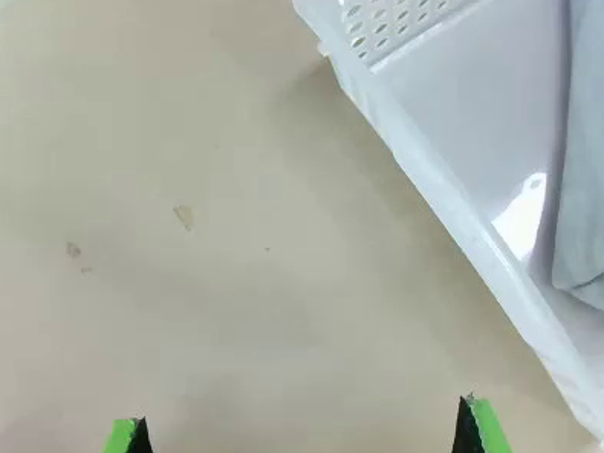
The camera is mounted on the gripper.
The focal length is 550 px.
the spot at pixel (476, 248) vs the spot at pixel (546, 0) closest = The spot at pixel (476, 248)
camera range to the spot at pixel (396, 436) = 23 cm
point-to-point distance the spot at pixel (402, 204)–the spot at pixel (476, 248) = 8 cm
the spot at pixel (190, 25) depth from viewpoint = 27 cm
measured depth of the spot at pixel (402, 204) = 25 cm
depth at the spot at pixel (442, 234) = 24 cm
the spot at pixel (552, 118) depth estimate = 24 cm
